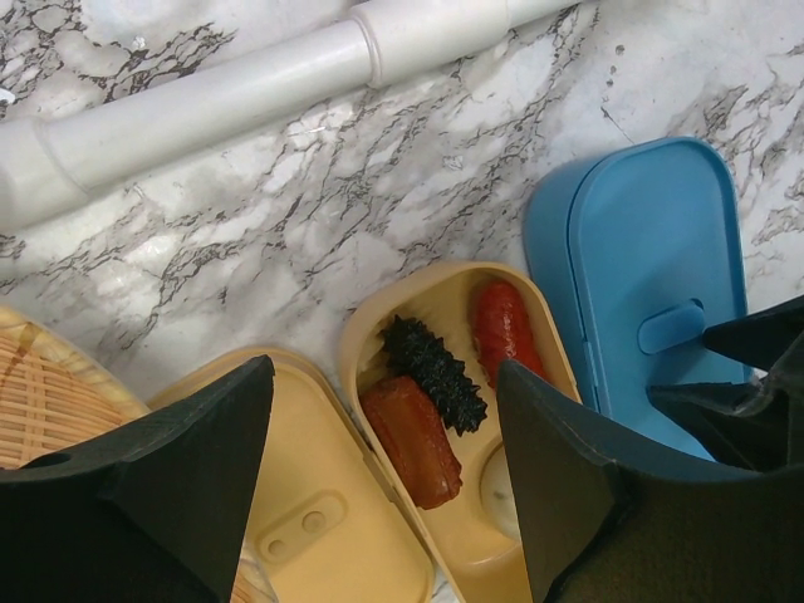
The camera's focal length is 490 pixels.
Q: Sweeping your eyes across from the left edge, would the inner lid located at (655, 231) be seen after or before the midpoint?
A: After.
Q: If a printed copy of the photo were rotated by 180 degrees once, where would the inner lid be, right or left?
A: Left.
Q: Sorting the inner lid and the red sausage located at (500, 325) by pixel row counted from the top, largest first, which ends up first in the list: the red sausage or the inner lid?
A: The red sausage.
